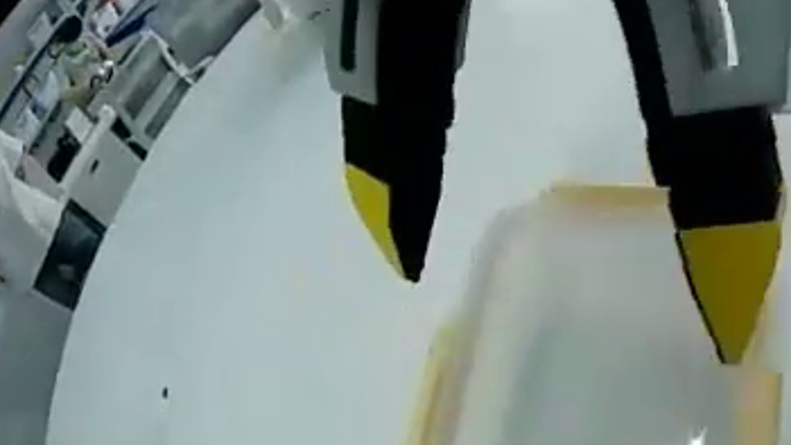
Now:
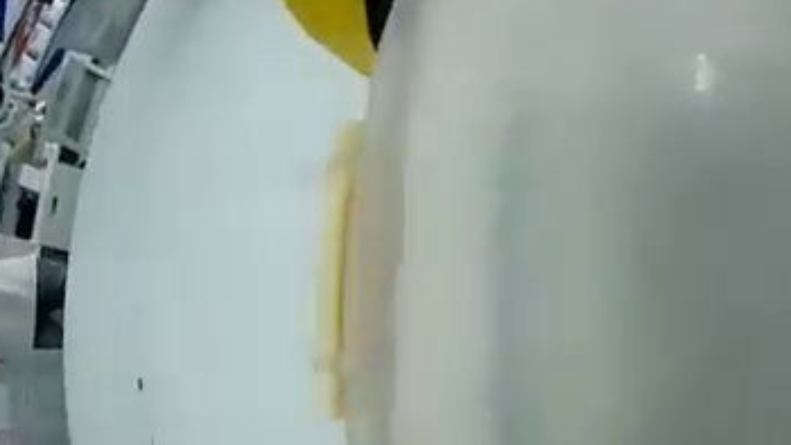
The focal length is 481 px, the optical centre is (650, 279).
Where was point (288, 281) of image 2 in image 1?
[347, 372]
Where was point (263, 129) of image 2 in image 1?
[344, 239]
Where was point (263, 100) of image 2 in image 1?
[347, 212]
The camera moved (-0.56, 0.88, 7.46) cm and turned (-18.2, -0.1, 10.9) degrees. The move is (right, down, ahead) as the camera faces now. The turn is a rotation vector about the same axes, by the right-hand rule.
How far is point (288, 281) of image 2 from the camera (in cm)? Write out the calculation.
Same point in image 1: (347, 372)
Lens distortion: too large to triangulate
Depth ~ 17.3 cm
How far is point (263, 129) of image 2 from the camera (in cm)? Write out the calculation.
Same point in image 1: (344, 239)
Lens distortion: too large to triangulate
Depth ~ 19.4 cm
